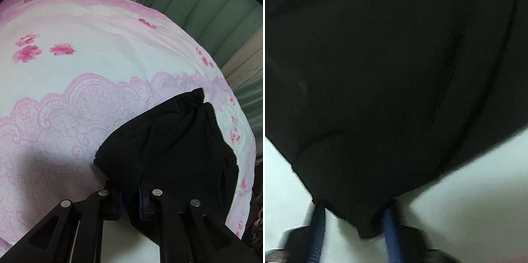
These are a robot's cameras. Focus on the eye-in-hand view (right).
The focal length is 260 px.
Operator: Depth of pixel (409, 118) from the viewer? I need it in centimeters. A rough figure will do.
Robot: That's 13 cm.
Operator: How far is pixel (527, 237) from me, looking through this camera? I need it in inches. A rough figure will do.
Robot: 4 in or so.
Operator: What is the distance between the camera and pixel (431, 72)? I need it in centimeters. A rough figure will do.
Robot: About 13 cm.
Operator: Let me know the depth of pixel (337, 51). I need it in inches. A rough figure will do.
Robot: Roughly 6 in from the viewpoint.
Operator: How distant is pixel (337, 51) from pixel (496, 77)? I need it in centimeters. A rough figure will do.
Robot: About 9 cm, straight-line.
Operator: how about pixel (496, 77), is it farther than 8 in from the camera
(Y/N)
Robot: N
